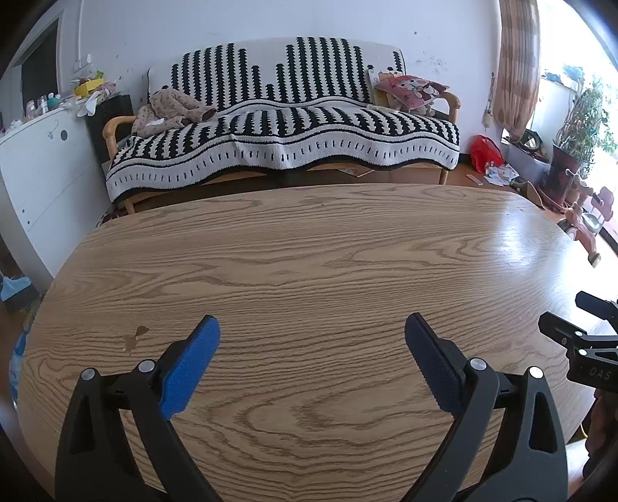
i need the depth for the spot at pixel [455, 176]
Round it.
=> The depth is 159 cm.
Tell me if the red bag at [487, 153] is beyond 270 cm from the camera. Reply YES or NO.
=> NO
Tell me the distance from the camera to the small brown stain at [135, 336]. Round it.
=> I'd say 20 cm.
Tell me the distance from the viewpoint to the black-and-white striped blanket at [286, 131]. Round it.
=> 79 cm.
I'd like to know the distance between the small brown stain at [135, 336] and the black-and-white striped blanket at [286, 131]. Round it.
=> About 80 cm apart.
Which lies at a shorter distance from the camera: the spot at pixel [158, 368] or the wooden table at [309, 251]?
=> The closer one is the spot at pixel [158, 368].
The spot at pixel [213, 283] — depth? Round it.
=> Somewhere near 26 cm.
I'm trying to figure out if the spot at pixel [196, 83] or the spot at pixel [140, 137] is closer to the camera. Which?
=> I'd say the spot at pixel [140, 137].
